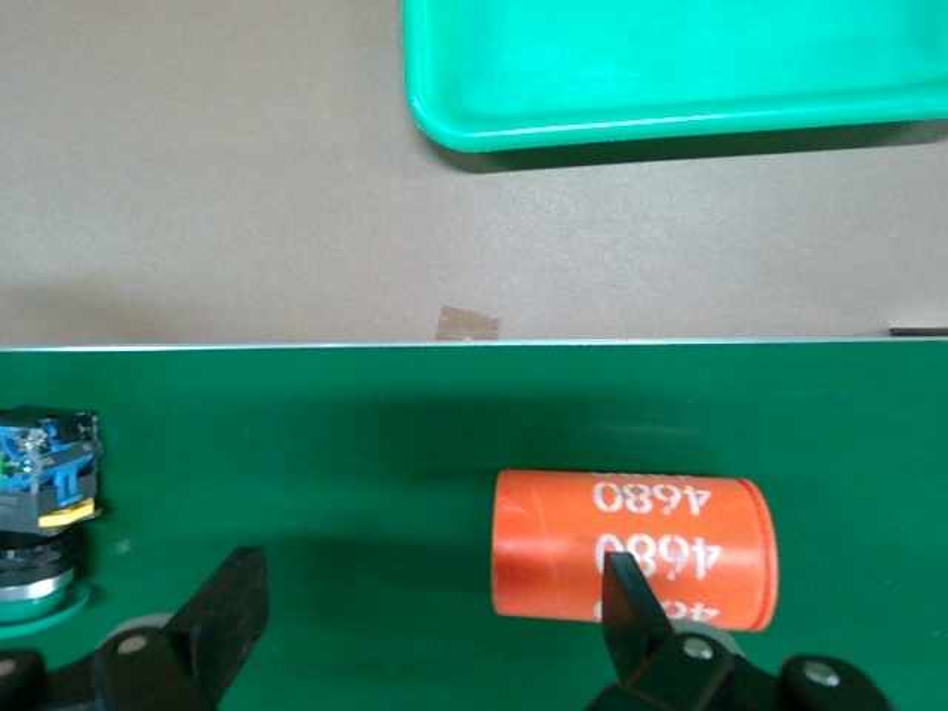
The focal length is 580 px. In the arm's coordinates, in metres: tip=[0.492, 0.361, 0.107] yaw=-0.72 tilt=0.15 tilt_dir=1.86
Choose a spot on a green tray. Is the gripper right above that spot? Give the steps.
Green tray: pixel (501, 73)
Going straight down, the gripper lands at: (462, 516)
Offset right in the picture ≈ 0.012 m
Offset up in the picture ≈ 0.187 m
Picture right, in the arm's axes = (cos(yaw), sin(yaw)) = (cos(-0.72), sin(-0.72)) = (0.752, -0.659)
Picture up, in the arm's axes = (-sin(yaw), cos(yaw)) = (0.659, 0.752)
Move = offset right × picture right + offset up × picture up = 0.012 × (0.752, -0.659) + 0.187 × (0.659, 0.752) = (0.132, 0.133) m
New position = tip + move = (0.492, 0.361) + (0.132, 0.133) = (0.624, 0.494) m
Length of the move = √(0.132² + 0.133²) = 0.187 m
Lined up (within 0.02 m)? 0.187 ≥ 0.02, so no
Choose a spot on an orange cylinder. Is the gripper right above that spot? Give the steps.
Orange cylinder: pixel (696, 532)
Going straight down, the gripper lands at: (462, 516)
Offset right in the picture ≈ 0.073 m
Offset up in the picture ≈ 0.008 m (measured parallel to the ground, though from here the point appears below the landing spot)
Picture right, in the arm's axes = (cos(yaw), sin(yaw)) = (cos(-0.72), sin(-0.72)) = (0.752, -0.659)
Picture up, in the arm's axes = (-sin(yaw), cos(yaw)) = (0.659, 0.752)
Move = offset right × picture right + offset up × picture up = 0.073 × (0.752, -0.659) + 0.008 × (0.659, 0.752) = (0.060, -0.042) m
New position = tip + move = (0.492, 0.361) + (0.060, -0.042) = (0.552, 0.319) m
Length of the move = √(0.060² + (-0.042)²) = 0.073 m
Lined up (within 0.02 m)? 0.073 ≥ 0.02, so no
